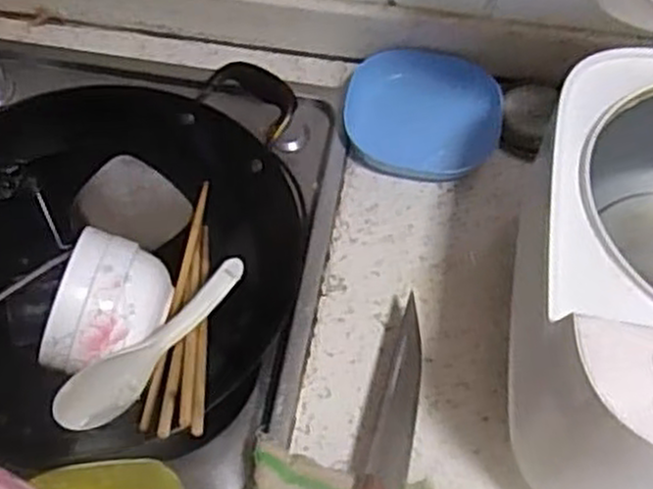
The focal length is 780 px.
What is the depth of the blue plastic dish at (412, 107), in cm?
68.2
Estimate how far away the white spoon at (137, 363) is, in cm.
58.3
